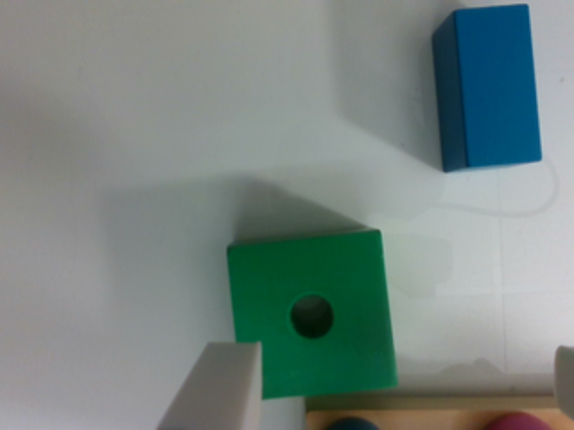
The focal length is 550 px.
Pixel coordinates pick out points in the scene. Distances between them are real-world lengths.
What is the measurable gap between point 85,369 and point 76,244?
0.178 feet

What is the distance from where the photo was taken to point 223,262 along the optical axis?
238 millimetres

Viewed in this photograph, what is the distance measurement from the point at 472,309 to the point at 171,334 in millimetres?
130

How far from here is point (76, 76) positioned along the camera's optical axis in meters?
0.236

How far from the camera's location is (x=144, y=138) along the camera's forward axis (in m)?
0.237

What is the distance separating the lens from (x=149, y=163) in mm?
237

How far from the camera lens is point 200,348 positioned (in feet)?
0.782

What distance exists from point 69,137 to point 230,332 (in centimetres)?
10.9

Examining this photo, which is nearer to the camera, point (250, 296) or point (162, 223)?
point (250, 296)

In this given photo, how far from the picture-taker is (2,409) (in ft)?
0.782

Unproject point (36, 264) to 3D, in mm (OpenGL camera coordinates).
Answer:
(-108, -22, -238)

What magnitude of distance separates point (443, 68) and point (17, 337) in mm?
212

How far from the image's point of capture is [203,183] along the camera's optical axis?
237 mm

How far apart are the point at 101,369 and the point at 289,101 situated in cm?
14.1

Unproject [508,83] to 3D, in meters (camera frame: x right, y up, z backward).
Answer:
(0.083, 0.049, -0.209)

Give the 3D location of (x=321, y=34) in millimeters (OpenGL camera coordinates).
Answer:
(14, 76, -235)

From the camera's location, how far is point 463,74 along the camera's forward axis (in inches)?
8.23

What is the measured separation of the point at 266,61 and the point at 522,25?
10.1 cm

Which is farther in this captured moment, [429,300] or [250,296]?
[429,300]

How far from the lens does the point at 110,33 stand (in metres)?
0.236

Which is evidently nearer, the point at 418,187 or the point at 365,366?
the point at 365,366
